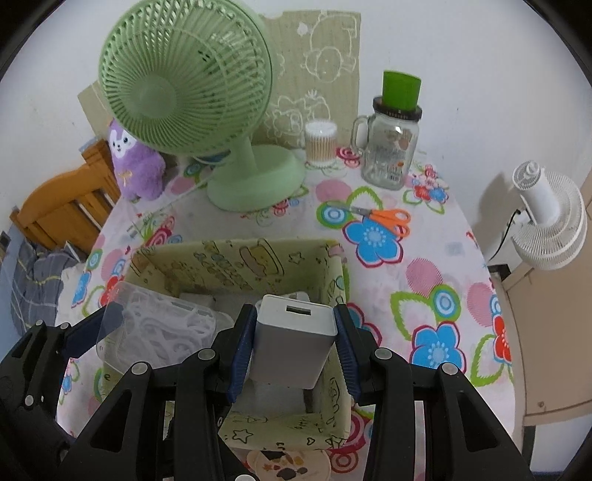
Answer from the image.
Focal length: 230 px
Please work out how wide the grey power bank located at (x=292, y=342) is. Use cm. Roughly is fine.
approximately 4 cm
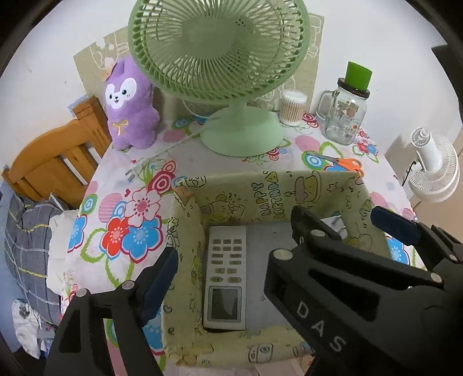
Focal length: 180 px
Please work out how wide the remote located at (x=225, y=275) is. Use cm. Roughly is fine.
approximately 4 cm
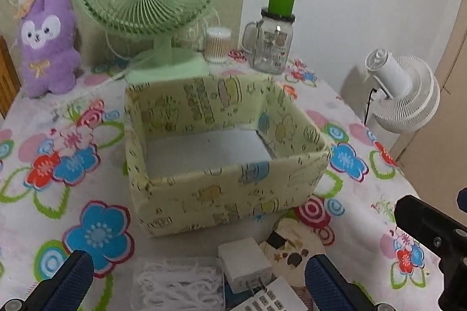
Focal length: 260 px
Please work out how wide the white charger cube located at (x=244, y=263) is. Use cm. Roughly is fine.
approximately 4 cm
